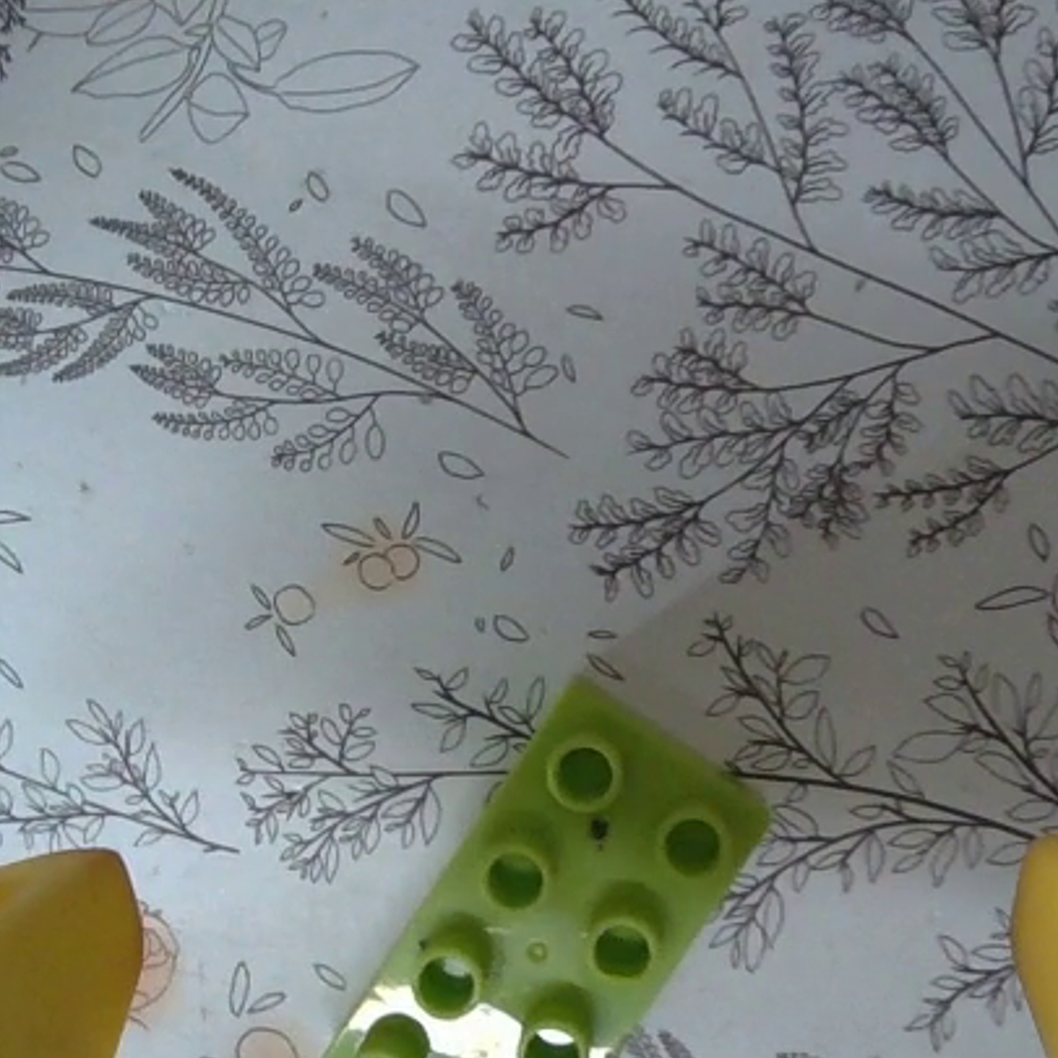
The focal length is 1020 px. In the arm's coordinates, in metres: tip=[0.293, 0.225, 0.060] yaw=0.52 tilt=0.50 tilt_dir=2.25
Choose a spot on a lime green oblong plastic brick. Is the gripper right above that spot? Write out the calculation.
Lime green oblong plastic brick: at (613, 837)
Spot straight below the gripper: (598, 808)
Gap right in the picture ≈ 0.002 m
Gap up in the picture ≈ -0.005 m
Picture right, in the arm's axes = (cos(yaw), sin(yaw)) = (cos(0.52), sin(0.52)) = (0.868, 0.497)
Picture up, in the arm's axes = (-sin(yaw), cos(yaw)) = (-0.497, 0.868)
Move = gap right · picture right + gap up · picture up = 0.002 · (0.868, 0.497) + (-0.005) · (-0.497, 0.868) = (0.004, -0.003) m
Target = tip + move = (0.293, 0.225) + (0.004, -0.003) = (0.297, 0.222) m
Length of the move = √(0.004² + (-0.003)²) = 0.005 m
Lined up (within 0.02 m)? 0.005 < 0.02, so yes
